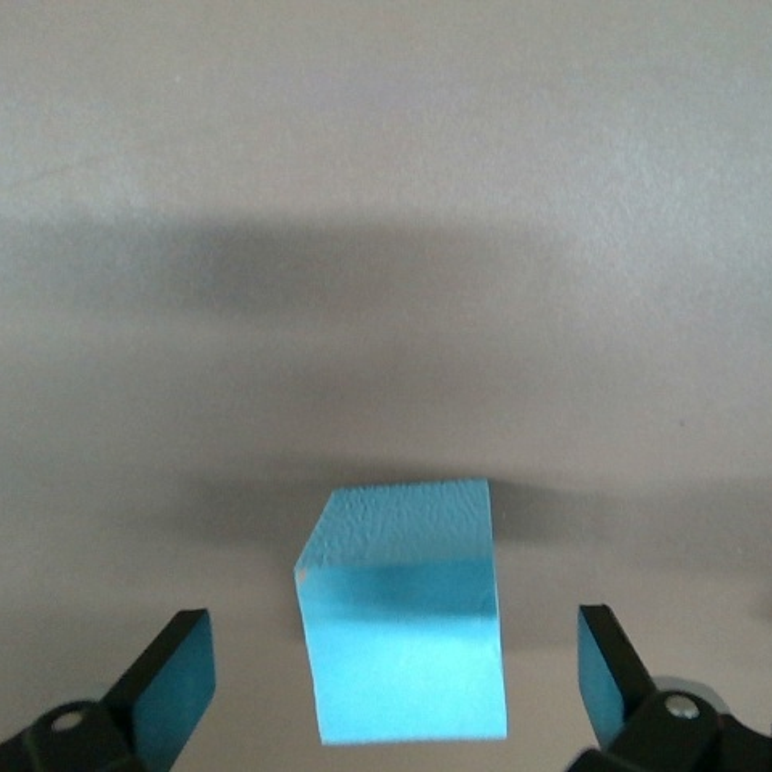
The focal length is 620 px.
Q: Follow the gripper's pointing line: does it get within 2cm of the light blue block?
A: Yes.
